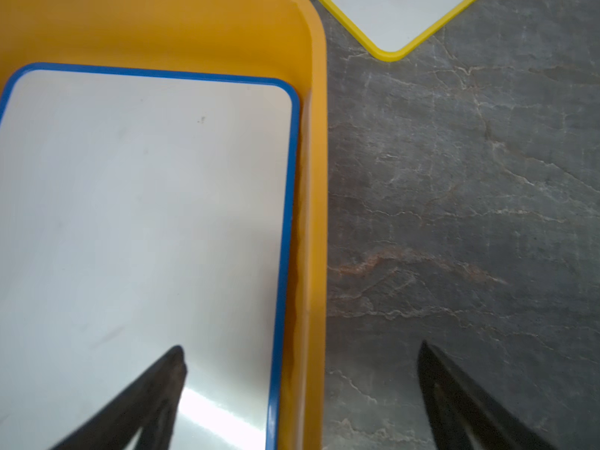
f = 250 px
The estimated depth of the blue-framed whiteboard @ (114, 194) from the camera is 17.5 cm.
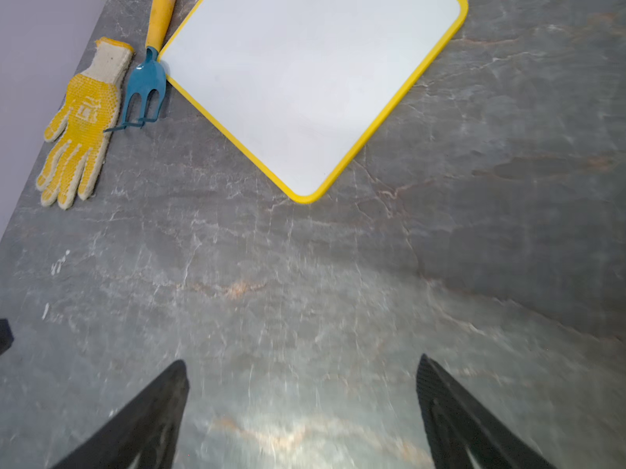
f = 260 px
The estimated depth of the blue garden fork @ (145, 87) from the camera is 31.7 cm.
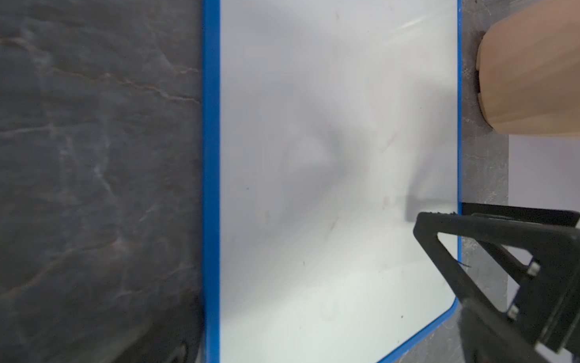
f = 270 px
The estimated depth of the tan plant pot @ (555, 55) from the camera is 17.4 cm.
